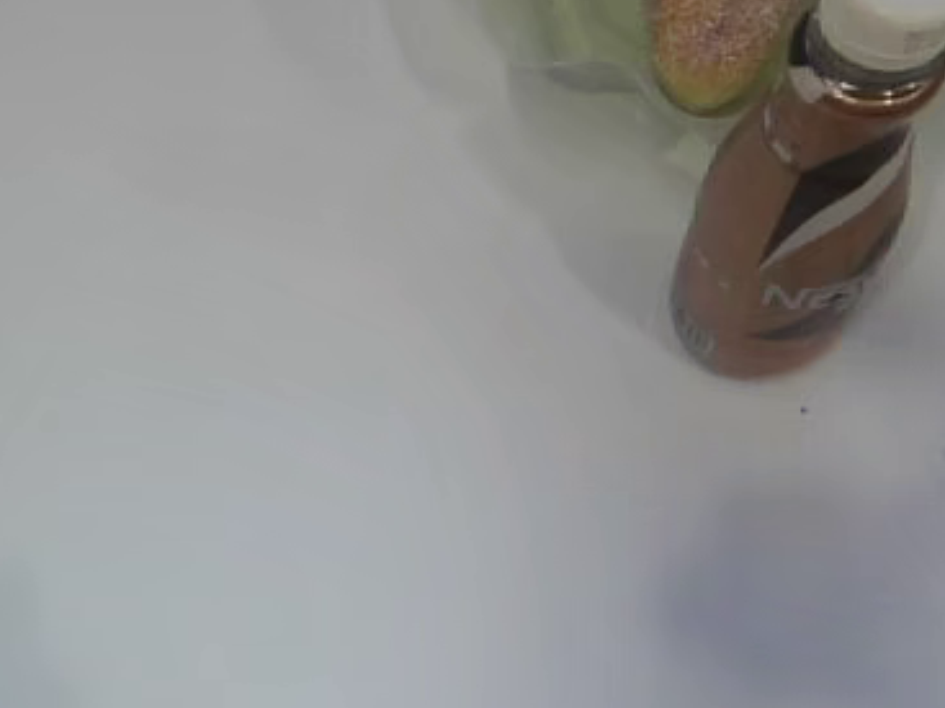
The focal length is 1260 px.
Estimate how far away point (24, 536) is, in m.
0.424
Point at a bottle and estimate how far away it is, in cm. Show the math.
Pixel: (804, 196)
Edges: (748, 114), (908, 187)
Span in the image = sqrt((908 - 748)^2 + (187 - 114)^2) = 176 px
Physical span: about 4.7 cm
Distance = focal length * physical span / span in the image = 1260 * 4.7 / 176 = 33.6 cm
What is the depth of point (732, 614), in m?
0.402
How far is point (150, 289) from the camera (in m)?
0.453
